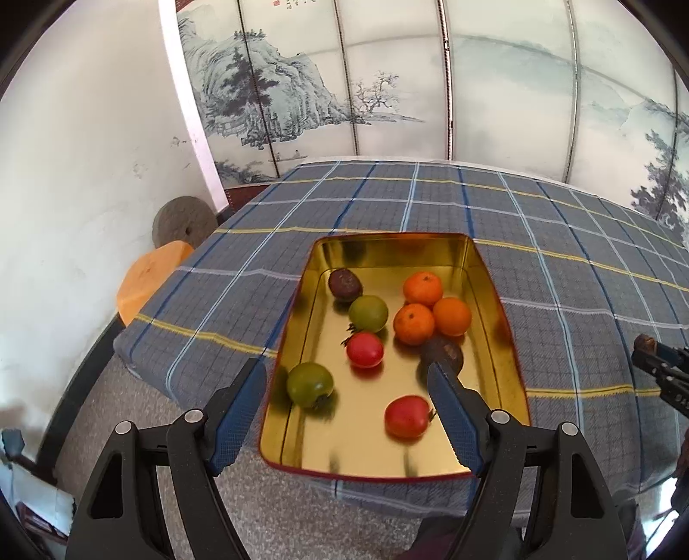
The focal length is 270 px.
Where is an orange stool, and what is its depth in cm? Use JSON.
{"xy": [151, 269], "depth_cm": 72.0}
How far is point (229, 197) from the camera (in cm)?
163.0
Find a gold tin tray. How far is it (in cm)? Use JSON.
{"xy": [343, 442], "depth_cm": 18.0}
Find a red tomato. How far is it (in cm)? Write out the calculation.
Position in the image: (364, 346)
Opposite edges: (346, 350), (383, 350)
Size in pixels = 383 - 346 = 37 px
Actual size ≈ 3.0 cm
Distance = focal length × actual size / size in pixels = 270 × 3.0 / 37 = 21.9 cm
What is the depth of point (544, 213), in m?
0.38
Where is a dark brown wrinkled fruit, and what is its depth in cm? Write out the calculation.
Position in the image: (345, 286)
Opposite edges: (332, 293), (356, 276)
Size in pixels = √((356 - 332)² + (293 - 276)²) = 29 px
Actual size ≈ 3.0 cm
Distance = focal length × actual size / size in pixels = 270 × 3.0 / 29 = 27.9 cm
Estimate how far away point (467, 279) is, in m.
0.27
